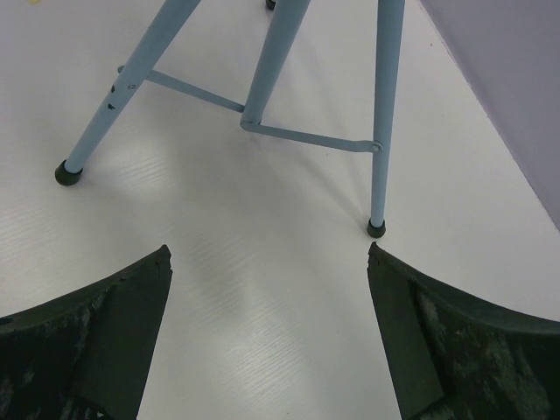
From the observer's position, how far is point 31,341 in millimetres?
66

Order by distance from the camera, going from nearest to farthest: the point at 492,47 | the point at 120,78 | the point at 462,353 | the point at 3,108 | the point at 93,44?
the point at 462,353
the point at 120,78
the point at 3,108
the point at 93,44
the point at 492,47

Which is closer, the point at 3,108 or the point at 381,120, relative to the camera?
the point at 381,120

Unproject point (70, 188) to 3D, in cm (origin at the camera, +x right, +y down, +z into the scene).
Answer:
(-20.0, -2.2, 32.1)

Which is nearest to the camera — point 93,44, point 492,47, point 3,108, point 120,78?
point 120,78

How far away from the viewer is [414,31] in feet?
1.560

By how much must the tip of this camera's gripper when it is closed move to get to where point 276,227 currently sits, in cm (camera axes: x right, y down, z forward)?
(-0.1, -0.4, 21.4)

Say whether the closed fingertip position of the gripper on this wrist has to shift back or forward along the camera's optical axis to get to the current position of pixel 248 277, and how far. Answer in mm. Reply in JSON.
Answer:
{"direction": "forward", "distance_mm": 195}

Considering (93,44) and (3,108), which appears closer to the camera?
(3,108)

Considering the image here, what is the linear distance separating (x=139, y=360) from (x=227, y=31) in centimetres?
39.0

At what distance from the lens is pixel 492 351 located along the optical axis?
61mm

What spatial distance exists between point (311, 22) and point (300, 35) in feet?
0.092

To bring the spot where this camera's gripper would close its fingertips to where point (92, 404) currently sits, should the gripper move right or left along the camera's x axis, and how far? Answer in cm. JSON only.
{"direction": "left", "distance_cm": 4.3}

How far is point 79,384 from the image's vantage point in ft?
0.266

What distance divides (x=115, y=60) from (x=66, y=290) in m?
0.237

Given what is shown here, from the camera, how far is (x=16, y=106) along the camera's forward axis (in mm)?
325

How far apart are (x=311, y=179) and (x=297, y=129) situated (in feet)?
0.201

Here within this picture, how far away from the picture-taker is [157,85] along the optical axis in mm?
365

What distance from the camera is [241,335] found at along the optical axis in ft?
1.084

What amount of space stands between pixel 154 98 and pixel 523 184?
0.484m

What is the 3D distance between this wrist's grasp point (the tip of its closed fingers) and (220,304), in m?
0.203

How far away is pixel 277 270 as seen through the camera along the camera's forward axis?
35.3cm

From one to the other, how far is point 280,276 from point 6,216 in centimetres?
25.7

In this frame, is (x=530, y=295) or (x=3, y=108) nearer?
(x=3, y=108)

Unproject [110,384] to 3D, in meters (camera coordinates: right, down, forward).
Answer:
(-0.048, 0.049, 0.096)

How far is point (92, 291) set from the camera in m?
0.097

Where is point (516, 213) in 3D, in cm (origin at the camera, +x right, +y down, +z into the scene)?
(31.1, 0.2, 45.0)
